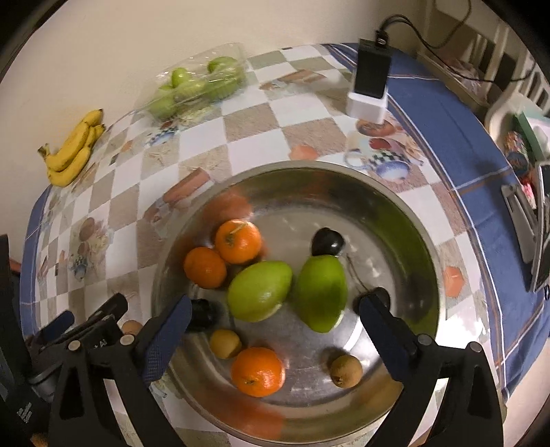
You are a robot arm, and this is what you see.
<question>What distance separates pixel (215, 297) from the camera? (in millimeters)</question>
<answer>approx. 178 millimeters</answer>
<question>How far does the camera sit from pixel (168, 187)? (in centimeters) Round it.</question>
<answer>approx. 23 centimeters</answer>
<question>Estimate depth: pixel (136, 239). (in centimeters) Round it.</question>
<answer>approx. 21 centimeters</answer>
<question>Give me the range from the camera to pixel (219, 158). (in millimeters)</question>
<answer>approx. 227 millimeters</answer>
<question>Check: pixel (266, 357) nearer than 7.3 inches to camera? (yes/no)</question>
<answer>yes</answer>
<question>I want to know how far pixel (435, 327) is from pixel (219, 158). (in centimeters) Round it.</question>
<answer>approx. 27 centimeters</answer>
